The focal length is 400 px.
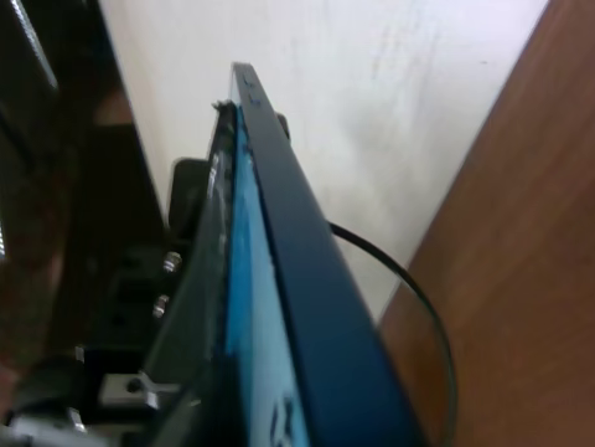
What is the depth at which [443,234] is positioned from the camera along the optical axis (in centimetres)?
57.9

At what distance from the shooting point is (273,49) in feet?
1.17

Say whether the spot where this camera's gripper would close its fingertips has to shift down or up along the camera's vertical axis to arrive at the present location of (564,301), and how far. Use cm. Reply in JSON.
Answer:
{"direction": "down", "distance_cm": 3.7}

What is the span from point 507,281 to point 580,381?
0.12m

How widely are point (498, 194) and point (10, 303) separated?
1.62 m

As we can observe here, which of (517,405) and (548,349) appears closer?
(548,349)

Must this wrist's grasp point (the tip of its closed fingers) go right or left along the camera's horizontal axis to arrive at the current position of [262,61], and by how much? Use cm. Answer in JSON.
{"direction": "left", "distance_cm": 3.0}

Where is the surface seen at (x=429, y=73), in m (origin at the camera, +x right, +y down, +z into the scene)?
(0.132, -0.150, 0.405)

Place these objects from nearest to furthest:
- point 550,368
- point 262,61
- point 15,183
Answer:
point 262,61
point 550,368
point 15,183

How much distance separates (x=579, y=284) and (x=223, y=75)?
36.9cm

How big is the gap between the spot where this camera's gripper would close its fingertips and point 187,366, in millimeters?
40

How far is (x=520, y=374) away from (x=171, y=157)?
1.470 feet

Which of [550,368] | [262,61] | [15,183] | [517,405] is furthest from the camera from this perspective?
[15,183]

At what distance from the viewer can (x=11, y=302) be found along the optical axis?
141.7cm

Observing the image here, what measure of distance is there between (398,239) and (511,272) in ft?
0.69

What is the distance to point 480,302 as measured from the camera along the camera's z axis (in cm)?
50.5

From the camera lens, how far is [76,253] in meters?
1.09

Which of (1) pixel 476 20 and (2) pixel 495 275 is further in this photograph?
(2) pixel 495 275

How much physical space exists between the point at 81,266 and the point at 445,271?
95.5cm

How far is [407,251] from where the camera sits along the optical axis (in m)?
0.67

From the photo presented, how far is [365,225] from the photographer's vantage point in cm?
59.7

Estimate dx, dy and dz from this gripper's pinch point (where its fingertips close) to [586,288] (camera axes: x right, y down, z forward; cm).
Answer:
(25.1, 2.1, 25.5)

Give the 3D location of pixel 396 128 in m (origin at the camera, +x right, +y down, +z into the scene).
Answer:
(0.111, -0.107, 0.456)

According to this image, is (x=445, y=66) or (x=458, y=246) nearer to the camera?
(x=445, y=66)

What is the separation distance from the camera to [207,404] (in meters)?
0.07

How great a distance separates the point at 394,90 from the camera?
415mm

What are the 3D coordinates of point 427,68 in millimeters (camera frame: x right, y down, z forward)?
(128, -153, 401)
